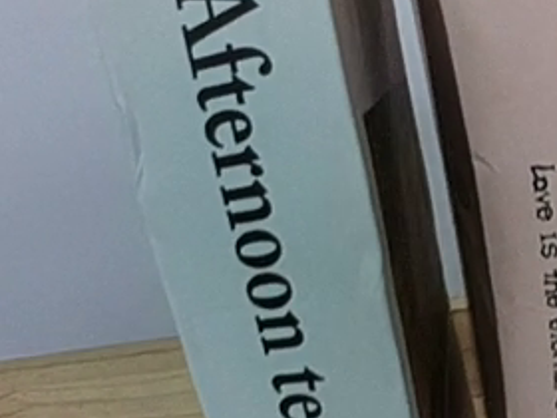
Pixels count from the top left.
Seen from the camera, pixel x=502, y=293 lies at a depth of 13.9 cm.
The segment joining pixel x=102, y=160 and pixel x=466, y=136 has a length of 40.9 cm.
A straight line from pixel x=144, y=297 to pixel x=480, y=38 would be 43.7 cm long.
Of pixel x=480, y=38 and pixel x=102, y=160, the one sitting further away is pixel x=102, y=160.
From the viewpoint of this photo, pixel x=466, y=136 is 13.8 cm away.
